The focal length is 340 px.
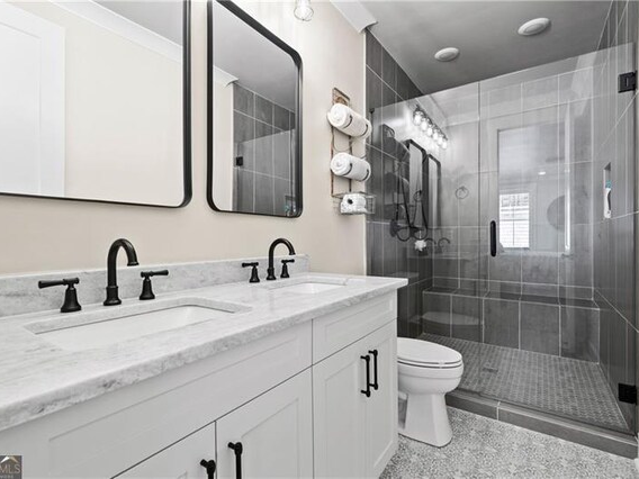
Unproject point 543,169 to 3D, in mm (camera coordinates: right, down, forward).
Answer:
(1744, -546, 2695)

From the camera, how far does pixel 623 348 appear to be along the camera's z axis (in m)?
1.89

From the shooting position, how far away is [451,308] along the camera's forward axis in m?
2.87

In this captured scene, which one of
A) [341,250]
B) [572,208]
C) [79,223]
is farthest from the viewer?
[572,208]

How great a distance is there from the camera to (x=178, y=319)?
1.08 metres

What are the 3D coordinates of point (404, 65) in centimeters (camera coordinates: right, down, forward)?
(76, -156, 308)

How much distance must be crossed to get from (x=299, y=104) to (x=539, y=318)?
2.43 meters

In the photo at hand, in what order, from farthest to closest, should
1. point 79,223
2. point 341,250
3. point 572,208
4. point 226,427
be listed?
1. point 572,208
2. point 341,250
3. point 79,223
4. point 226,427

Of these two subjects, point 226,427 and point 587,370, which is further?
point 587,370

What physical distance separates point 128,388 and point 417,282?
2.68 m

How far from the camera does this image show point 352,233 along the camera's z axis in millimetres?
2348

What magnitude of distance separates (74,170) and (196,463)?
2.85 ft

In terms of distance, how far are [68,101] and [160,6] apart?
0.53 meters

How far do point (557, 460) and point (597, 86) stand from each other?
235 cm

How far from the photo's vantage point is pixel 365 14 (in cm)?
234

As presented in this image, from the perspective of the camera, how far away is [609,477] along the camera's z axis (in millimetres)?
1543

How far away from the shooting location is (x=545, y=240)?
269cm

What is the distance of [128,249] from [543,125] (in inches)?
119

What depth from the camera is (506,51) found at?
2.87 meters

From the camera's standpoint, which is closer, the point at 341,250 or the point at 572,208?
the point at 341,250

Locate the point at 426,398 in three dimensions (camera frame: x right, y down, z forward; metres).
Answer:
(0.57, 0.85, 1.83)

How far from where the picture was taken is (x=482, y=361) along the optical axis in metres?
2.51

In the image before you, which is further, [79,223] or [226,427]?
[79,223]
